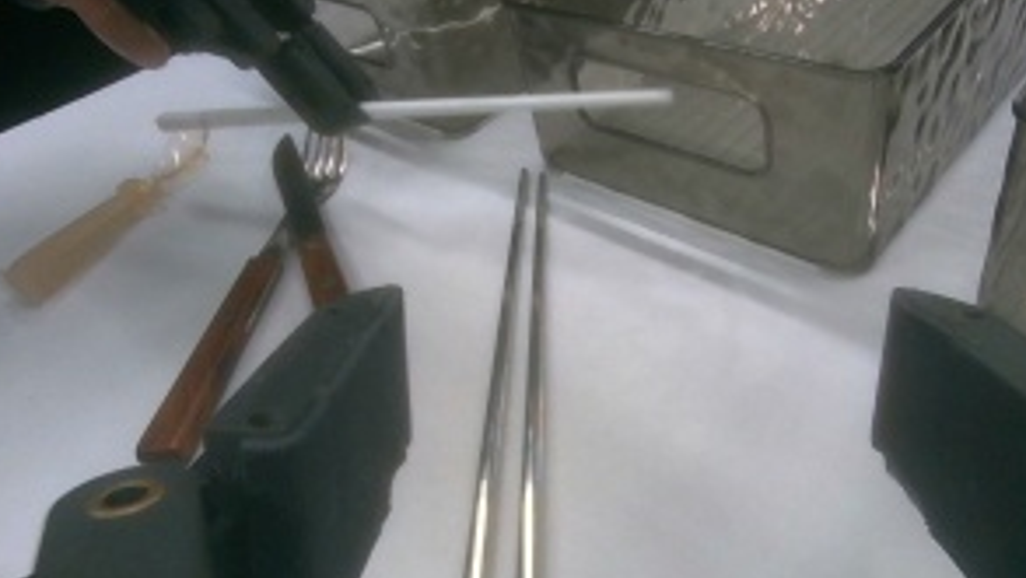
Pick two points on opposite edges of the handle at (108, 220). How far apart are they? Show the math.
Actual size ≈ 8.0 cm
Edges: (17, 289), (160, 182)
Apparent size = √((160 − 17)² + (289 − 182)²) = 179 px
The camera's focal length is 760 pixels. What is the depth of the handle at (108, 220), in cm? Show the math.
Depth = focal length × actual size / apparent size = 760 × 8.0 / 179 = 34.0 cm
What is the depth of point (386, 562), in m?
0.207
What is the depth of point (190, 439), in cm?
24.4
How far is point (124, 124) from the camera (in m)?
0.444
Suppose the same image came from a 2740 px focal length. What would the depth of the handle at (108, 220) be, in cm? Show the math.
Depth = focal length × actual size / apparent size = 2740 × 8.0 / 179 = 122.5 cm
